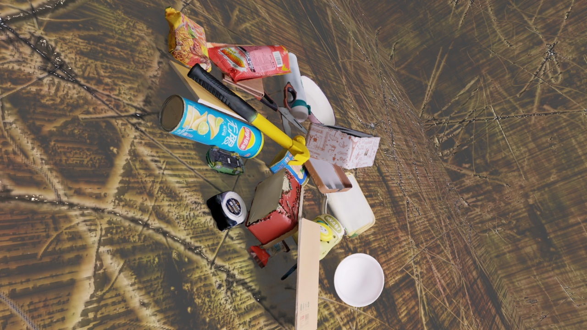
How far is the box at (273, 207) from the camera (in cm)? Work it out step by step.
Opposite edges: (273, 174), (273, 244)
Physical size parallel to the image plane ≈ 13.7 cm
Apparent size = 244 - 174 = 70 px
Focal length ≈ 420 px
Distance from the camera = focal length · physical size / apparent size = 420 · 13.7 / 70 = 82.2 cm
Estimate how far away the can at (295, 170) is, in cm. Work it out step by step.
Opposite edges: (275, 156), (305, 185)
Physical size parallel to the image plane ≈ 9.9 cm
Apparent size = √((305 - 275)² + (185 - 156)²) = 42 px
Distance from the camera = focal length · physical size / apparent size = 420 · 9.9 / 42 = 99.0 cm
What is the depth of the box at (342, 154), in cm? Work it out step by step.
Opposite edges: (305, 144), (379, 144)
Physical size parallel to the image plane ≈ 18.1 cm
Apparent size = 379 - 305 = 74 px
Distance from the camera = focal length · physical size / apparent size = 420 · 18.1 / 74 = 102.7 cm
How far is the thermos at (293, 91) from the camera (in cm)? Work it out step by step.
Opposite edges: (288, 52), (306, 119)
Physical size parallel to the image plane ≈ 19.9 cm
Apparent size = √((306 - 288)² + (119 - 52)²) = 69 px
Distance from the camera = focal length · physical size / apparent size = 420 · 19.9 / 69 = 121.1 cm
